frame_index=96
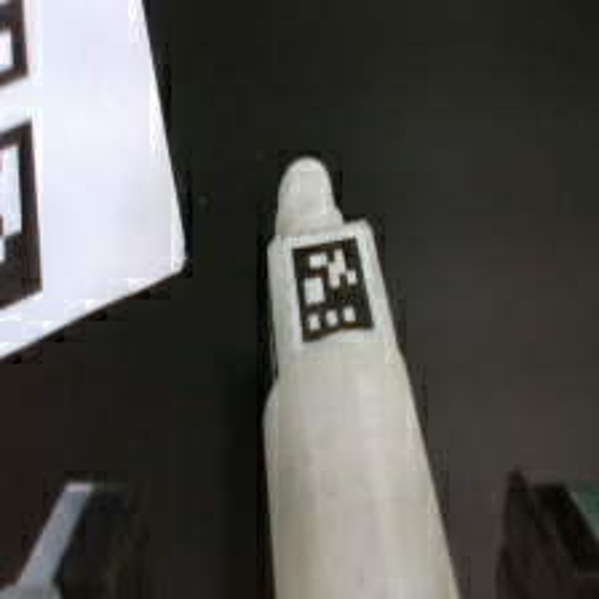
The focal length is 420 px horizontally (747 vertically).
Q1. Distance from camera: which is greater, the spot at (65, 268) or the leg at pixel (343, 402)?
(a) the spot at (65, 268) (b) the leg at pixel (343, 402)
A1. a

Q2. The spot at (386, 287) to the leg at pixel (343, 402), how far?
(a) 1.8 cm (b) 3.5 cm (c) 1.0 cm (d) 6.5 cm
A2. d

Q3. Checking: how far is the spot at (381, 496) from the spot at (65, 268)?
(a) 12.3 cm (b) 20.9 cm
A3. a

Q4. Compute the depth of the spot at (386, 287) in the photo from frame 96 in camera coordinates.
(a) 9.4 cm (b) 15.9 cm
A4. b

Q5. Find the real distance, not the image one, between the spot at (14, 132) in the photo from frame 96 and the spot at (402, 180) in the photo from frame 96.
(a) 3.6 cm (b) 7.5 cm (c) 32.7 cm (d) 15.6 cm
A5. d

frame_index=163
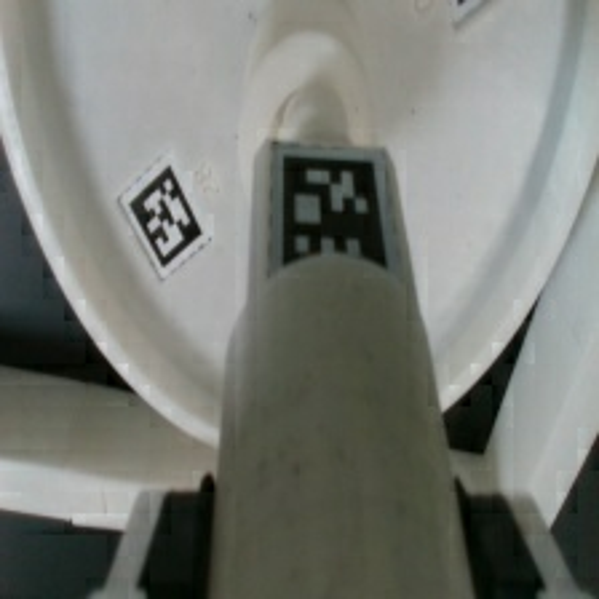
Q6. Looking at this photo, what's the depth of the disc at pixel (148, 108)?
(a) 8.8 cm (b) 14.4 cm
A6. b

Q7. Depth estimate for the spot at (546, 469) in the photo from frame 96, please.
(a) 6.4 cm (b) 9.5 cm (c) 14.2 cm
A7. c

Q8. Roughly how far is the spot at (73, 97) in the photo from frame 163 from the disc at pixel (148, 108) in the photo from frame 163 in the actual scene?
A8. 2.4 cm

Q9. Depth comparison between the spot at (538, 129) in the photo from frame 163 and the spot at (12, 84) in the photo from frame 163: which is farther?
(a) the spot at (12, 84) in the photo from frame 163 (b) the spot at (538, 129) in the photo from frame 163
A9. b

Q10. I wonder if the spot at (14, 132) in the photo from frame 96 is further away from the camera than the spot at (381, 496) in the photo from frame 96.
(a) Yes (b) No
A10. a

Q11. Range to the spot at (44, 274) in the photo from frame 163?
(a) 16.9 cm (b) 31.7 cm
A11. a

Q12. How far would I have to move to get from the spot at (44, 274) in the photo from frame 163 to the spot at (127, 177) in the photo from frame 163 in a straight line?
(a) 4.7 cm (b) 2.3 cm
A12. a

